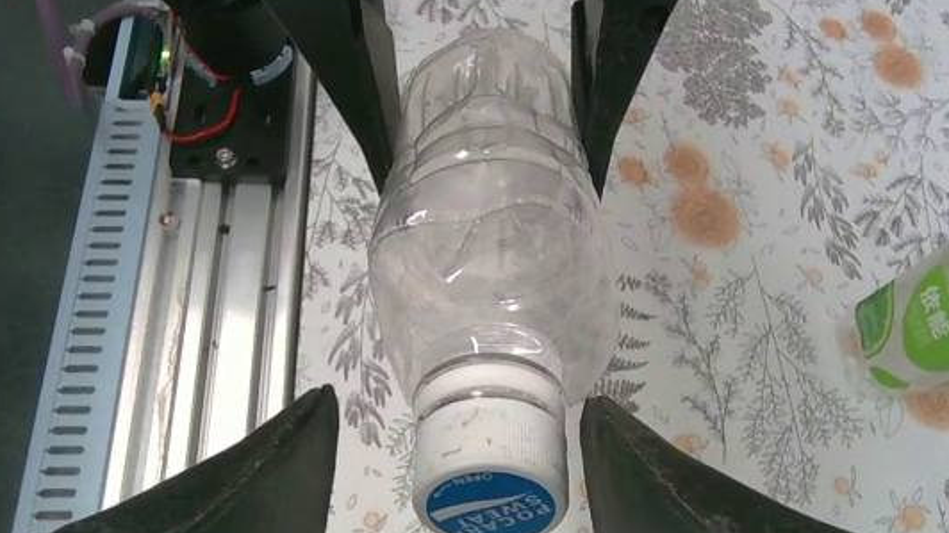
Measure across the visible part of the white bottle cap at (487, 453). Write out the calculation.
Actual size ≈ 2.9 cm
Edge pixels: (414, 453), (566, 453)
Apparent size = 566 − 414 = 152 px
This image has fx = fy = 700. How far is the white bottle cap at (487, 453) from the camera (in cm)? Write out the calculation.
Distance = focal length × actual size / apparent size = 700 × 2.9 / 152 = 13.4 cm
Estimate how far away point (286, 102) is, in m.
0.449
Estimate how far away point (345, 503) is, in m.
0.367
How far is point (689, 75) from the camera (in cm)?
50.2
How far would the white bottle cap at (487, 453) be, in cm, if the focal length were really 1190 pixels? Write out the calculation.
Distance = focal length × actual size / apparent size = 1190 × 2.9 / 152 = 22.7 cm
